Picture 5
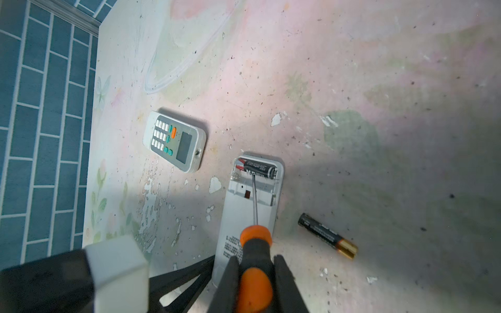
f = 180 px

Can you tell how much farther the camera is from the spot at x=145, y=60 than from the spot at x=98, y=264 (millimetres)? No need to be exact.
259
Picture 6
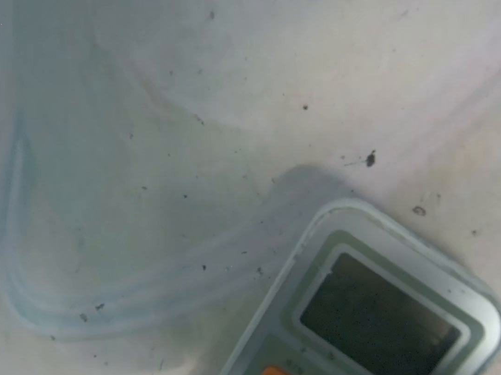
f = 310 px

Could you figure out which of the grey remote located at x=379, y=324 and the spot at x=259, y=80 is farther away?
spot at x=259, y=80
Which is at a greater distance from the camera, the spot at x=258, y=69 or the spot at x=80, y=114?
spot at x=80, y=114
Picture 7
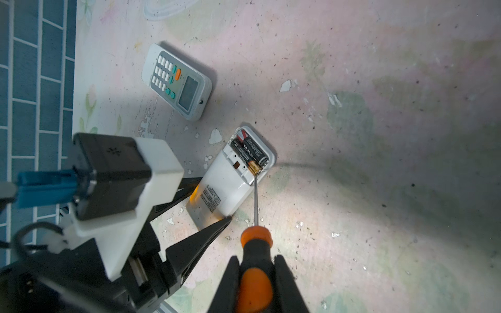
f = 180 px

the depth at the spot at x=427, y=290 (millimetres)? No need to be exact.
127
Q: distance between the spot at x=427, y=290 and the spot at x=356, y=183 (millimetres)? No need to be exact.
84
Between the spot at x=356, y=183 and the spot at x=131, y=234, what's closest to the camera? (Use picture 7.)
spot at x=131, y=234
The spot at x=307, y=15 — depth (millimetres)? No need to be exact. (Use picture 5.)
162
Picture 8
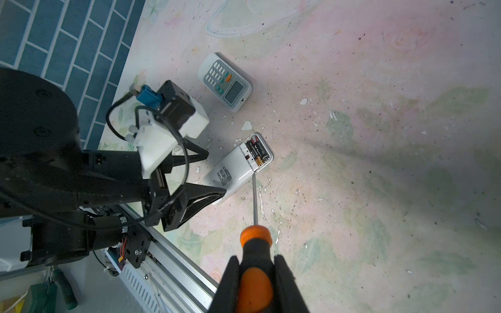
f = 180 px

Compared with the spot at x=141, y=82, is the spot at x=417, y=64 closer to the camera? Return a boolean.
True
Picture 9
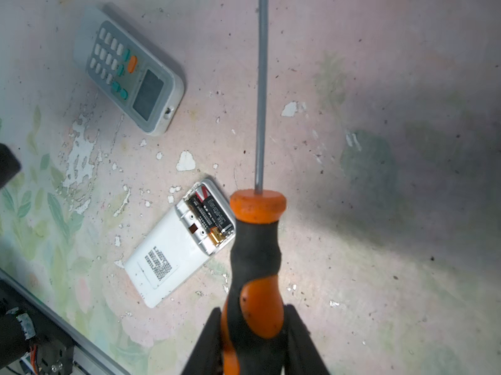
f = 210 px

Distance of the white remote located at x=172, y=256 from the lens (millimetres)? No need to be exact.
186
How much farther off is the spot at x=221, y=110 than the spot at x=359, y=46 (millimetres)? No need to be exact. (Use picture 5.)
77
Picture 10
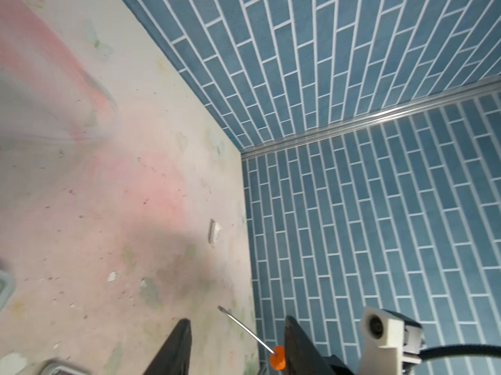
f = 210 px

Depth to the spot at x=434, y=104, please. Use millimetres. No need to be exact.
725
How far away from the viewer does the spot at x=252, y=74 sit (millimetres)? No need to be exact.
558
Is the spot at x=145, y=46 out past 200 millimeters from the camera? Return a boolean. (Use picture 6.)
False
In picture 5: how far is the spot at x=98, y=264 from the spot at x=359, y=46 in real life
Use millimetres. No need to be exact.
205
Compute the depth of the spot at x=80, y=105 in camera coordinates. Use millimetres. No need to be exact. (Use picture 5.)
524
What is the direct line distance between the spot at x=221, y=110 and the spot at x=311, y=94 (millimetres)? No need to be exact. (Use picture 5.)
108
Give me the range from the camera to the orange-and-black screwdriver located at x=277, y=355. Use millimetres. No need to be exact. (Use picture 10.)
173
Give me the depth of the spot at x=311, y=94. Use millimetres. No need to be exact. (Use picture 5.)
154
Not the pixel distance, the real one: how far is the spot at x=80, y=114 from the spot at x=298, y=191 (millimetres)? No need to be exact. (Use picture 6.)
79
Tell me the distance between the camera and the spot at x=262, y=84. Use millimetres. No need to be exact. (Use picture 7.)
187
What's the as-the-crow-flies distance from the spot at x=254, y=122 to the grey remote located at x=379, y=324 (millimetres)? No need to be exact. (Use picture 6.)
65
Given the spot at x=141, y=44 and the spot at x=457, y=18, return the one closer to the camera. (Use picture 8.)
spot at x=457, y=18
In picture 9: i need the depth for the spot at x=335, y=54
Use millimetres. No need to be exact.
145
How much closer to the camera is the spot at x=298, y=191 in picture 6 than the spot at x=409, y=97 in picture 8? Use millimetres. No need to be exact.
120
